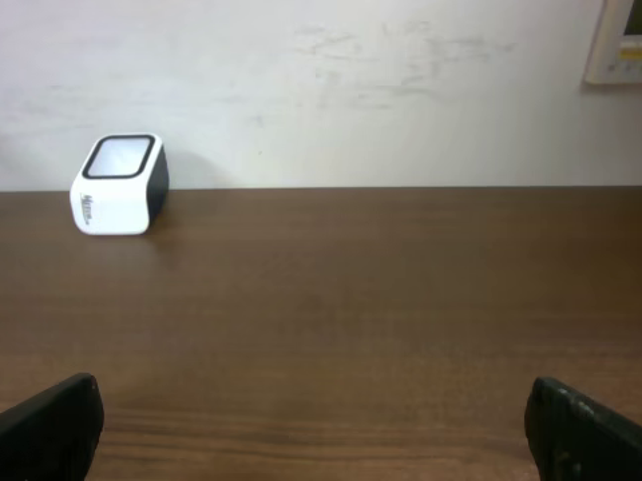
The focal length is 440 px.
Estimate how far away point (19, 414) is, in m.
0.07
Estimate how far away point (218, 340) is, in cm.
35.6
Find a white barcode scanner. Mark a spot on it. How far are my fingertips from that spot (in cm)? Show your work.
Where the fingertips would meet: at (310, 398), depth ≈ 9.5 cm
White barcode scanner: at (121, 186), depth ≈ 49.3 cm
Ahead = object depth - fingertip depth = 49.3 - 9.5 = 39.8 cm
Right of the fingertips ≈ -21.7 cm
Down from the fingertips ≈ -9.5 cm
Total distance = √(ahead² + right² + down²) = √(39.8² + (-21.7)² + (-9.5)²) = 46.3 cm
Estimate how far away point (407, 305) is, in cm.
39.3
